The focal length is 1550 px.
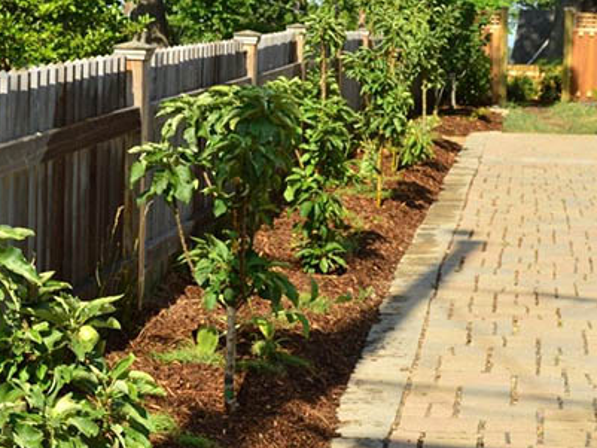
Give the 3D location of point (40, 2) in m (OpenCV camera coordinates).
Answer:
(-2.40, -2.07, 14.34)

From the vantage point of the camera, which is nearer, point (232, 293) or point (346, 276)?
point (232, 293)

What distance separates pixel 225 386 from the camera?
6846 mm

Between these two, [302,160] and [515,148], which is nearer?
[302,160]

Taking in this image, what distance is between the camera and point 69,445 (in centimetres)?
413

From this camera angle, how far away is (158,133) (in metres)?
9.02

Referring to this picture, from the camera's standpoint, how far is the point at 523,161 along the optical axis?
59.8 feet

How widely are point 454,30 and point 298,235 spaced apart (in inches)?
527

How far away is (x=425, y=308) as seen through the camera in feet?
30.8

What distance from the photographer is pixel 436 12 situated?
23.8m

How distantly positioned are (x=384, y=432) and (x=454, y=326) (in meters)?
2.23

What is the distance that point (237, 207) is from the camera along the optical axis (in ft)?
23.1

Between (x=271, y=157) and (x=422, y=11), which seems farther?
(x=422, y=11)

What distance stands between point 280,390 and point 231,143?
1355mm

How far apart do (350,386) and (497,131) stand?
15.8m

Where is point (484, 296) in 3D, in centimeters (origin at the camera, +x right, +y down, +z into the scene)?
(117, 46, 978)

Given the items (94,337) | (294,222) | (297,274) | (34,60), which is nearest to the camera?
(94,337)

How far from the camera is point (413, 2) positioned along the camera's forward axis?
1756 cm

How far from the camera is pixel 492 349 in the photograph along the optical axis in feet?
27.4

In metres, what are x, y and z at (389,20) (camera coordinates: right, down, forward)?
(0.86, -1.92, 14.54)

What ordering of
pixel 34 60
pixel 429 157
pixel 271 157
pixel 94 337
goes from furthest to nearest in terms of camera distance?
pixel 429 157, pixel 34 60, pixel 271 157, pixel 94 337

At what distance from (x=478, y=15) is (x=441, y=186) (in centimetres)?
1270

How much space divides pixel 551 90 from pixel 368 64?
752 inches
